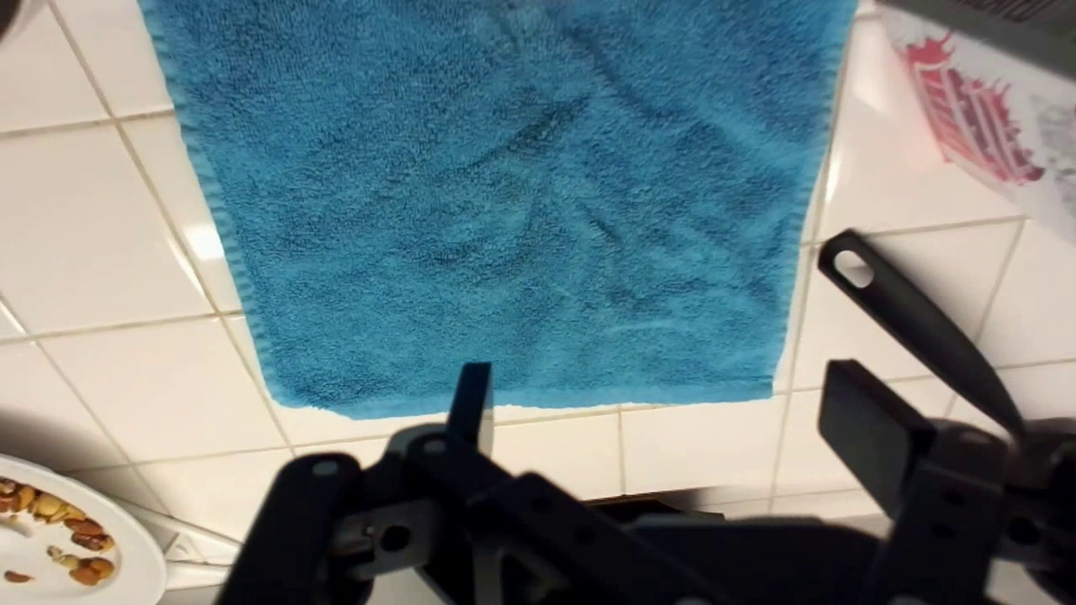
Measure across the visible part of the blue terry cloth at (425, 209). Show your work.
Real size: about 30.3 cm
Endpoints: (212, 209), (804, 209)
Apparent size = 804 - 212 = 592 px
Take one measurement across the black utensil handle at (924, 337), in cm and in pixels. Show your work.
Real size: about 2.6 cm
Endpoints: (911, 352), (945, 315)
Apparent size = sqrt((945 - 911)^2 + (352 - 315)^2) = 50 px
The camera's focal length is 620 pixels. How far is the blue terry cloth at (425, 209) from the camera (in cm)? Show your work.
Distance = focal length * real size / apparent size = 620 * 30.3 / 592 = 31.7 cm
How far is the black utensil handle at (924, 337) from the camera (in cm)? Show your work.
Distance = focal length * real size / apparent size = 620 * 2.6 / 50 = 32.2 cm
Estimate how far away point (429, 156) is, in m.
0.298
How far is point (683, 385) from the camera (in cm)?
38.3
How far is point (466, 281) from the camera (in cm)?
33.6
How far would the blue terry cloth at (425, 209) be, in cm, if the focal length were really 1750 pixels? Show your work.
Distance = focal length * real size / apparent size = 1750 * 30.3 / 592 = 89.6 cm
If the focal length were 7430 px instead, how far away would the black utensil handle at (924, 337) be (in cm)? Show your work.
Distance = focal length * real size / apparent size = 7430 * 2.6 / 50 = 386.4 cm
